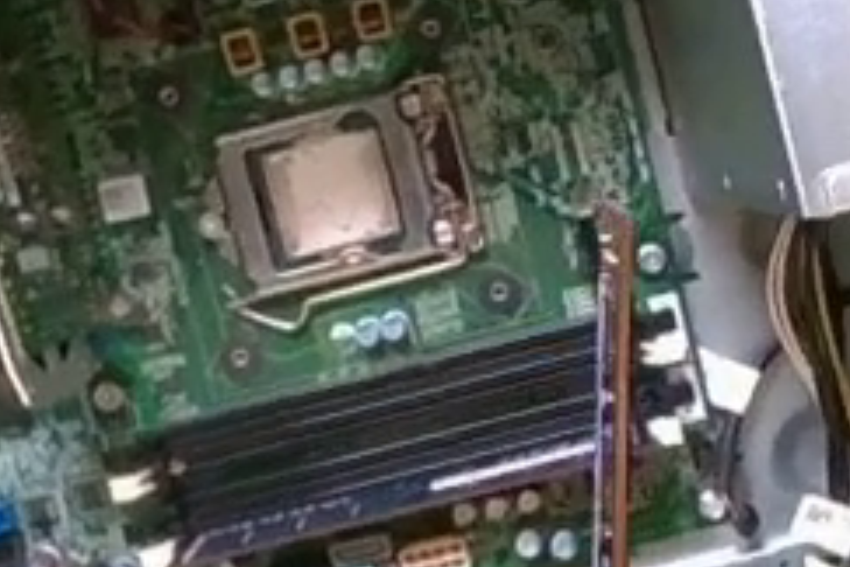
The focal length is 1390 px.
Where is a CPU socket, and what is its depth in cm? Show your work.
Position in the image: (341, 197)
Opposite edges: (233, 227), (463, 164)
Size in pixels = sqrt((463 - 233)^2 + (227 - 164)^2) = 238 px
Physical size: about 6.6 cm
Distance from the camera = focal length * physical size / size in pixels = 1390 * 6.6 / 238 = 38.5 cm
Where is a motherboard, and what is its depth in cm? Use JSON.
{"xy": [187, 155], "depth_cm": 38.5}
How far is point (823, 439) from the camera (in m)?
0.404
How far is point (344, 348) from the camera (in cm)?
39.0
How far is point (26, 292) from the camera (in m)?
0.328
